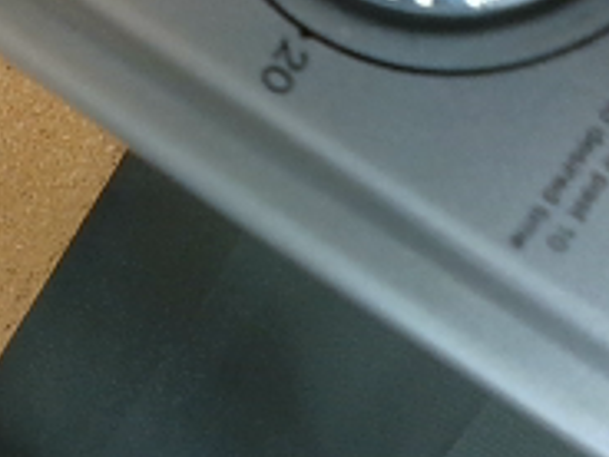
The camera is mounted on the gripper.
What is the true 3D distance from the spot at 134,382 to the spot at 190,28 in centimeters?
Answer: 41.3
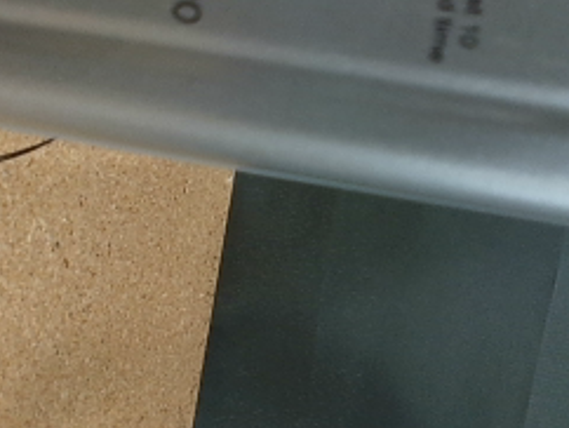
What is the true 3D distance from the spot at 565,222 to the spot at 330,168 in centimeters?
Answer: 2.3
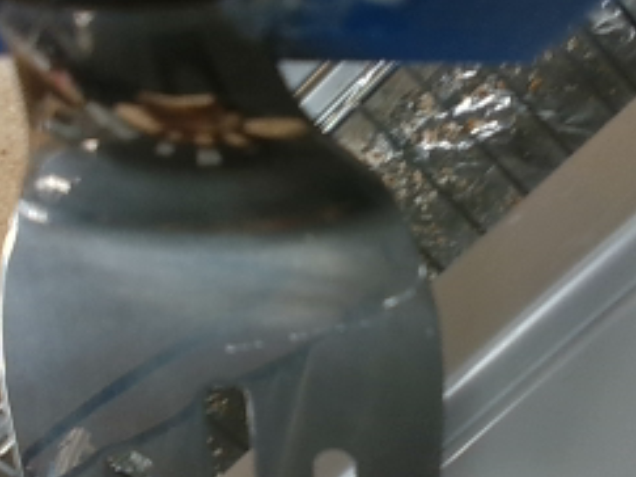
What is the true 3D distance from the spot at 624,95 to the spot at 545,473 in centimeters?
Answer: 19.8
